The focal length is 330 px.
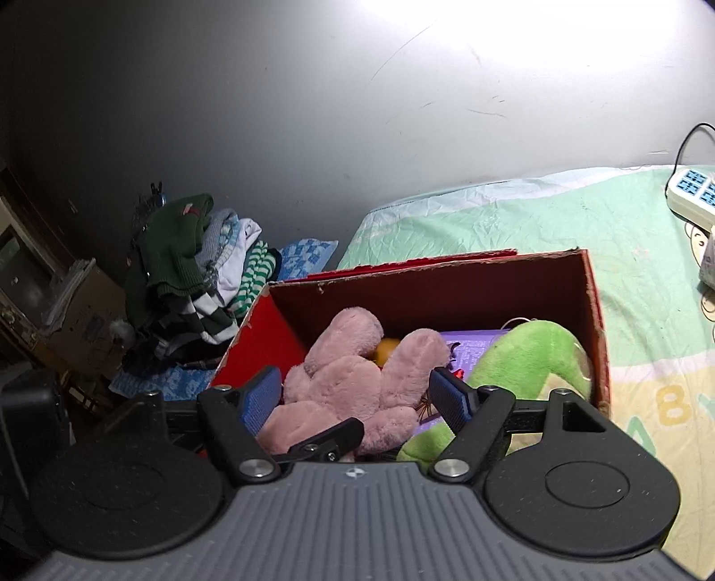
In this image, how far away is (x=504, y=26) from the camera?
30.7cm

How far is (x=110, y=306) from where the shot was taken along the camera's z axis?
96.7cm

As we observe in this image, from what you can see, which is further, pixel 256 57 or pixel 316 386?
pixel 256 57

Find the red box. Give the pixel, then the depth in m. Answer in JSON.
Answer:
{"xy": [596, 313], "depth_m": 0.150}

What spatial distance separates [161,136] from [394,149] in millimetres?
581

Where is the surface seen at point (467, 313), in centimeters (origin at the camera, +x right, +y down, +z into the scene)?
(8.9, 1.9, 26.0)

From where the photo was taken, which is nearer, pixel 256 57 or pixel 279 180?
pixel 256 57

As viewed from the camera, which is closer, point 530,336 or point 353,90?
point 530,336

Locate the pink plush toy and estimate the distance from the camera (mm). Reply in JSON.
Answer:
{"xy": [352, 385], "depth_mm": 206}

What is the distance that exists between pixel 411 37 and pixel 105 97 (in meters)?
0.819

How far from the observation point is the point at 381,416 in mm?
192

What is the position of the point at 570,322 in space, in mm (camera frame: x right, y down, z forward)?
(166, 26, 220)

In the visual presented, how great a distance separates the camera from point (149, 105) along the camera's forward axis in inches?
23.41

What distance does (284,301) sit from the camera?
1.086 feet

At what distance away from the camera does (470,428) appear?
71 mm

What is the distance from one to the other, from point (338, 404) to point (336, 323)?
74 mm

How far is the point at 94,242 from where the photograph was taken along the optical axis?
51.53 inches

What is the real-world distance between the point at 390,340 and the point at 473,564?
269mm

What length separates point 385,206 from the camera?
23.68 inches
